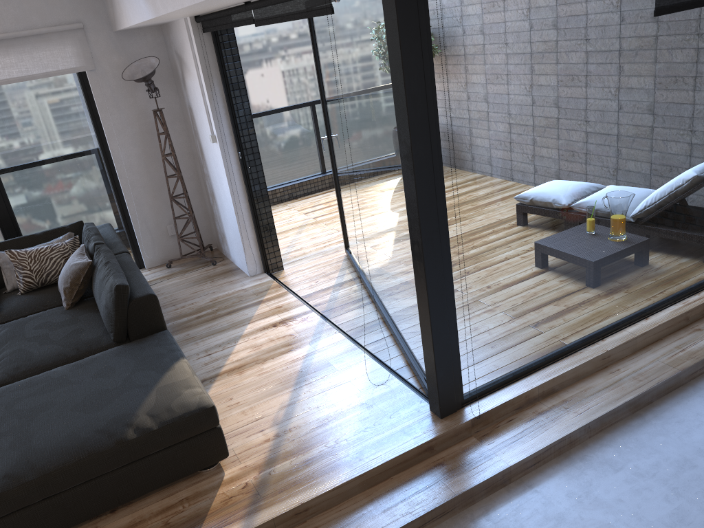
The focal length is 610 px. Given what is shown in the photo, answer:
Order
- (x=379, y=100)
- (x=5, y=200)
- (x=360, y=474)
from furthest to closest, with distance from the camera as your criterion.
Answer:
(x=5, y=200) > (x=379, y=100) > (x=360, y=474)

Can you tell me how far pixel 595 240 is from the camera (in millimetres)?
3264

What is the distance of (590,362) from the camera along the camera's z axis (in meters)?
3.33

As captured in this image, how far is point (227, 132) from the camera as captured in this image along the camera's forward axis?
473 cm

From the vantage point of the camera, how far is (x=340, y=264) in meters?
5.21

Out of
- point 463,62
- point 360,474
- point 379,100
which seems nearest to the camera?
point 463,62

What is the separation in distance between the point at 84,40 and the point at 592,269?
4274 millimetres

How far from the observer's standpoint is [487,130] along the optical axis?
2.71m

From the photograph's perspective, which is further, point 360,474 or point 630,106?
point 630,106

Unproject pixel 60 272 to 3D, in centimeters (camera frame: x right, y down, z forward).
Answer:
(-216, -1, 451)

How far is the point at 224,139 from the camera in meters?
4.73

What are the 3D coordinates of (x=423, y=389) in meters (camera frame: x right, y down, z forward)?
(0.39, 0.63, 3.31)

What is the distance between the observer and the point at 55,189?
5243 millimetres

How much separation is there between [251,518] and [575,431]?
158cm

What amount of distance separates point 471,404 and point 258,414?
1.14 metres

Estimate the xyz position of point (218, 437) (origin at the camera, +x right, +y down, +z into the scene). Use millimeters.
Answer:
(-630, 778, 2888)

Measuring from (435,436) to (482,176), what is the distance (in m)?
1.25

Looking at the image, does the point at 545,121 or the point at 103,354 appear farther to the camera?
the point at 103,354

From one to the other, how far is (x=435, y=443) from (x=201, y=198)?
3.71 m

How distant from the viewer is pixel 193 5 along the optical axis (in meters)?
2.91

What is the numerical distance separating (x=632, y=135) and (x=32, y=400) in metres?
3.34

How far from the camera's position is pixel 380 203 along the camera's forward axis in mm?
3489

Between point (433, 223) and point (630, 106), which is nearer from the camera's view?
point (433, 223)
